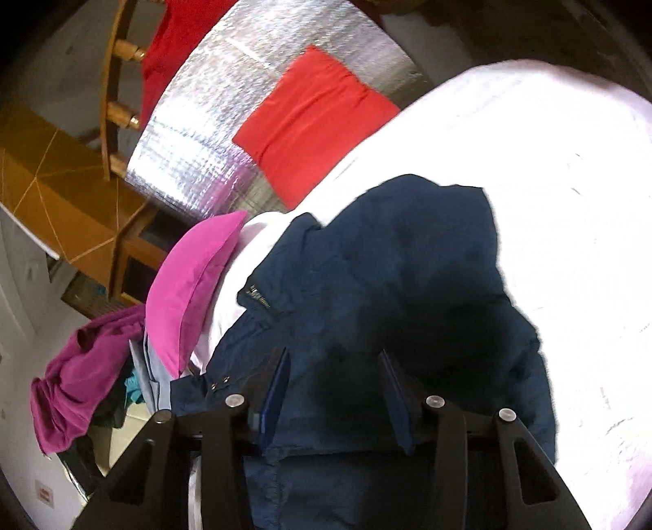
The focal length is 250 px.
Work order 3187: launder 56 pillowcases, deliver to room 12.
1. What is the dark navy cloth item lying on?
The dark navy cloth item is lying on a white covered surface that looks like a bed.
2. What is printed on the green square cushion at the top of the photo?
The square cushion is red, and it looks plain.
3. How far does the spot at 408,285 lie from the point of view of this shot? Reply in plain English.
Estimated at 17.0 cm.
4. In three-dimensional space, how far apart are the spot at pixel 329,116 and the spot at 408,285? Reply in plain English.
It comes to 51.7 cm.
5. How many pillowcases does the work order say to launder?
The work order says to launder 56 pillowcases.
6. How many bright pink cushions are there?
One
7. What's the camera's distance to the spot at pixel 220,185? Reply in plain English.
Estimated at 78.7 cm.
